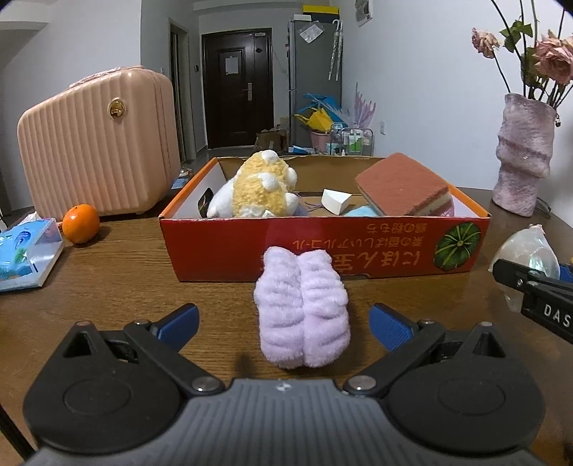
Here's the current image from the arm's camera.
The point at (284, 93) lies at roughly 413.7 centimeters from the camera.
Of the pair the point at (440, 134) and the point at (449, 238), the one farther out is the point at (440, 134).
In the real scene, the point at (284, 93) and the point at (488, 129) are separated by 413.4 centimeters, point to point.
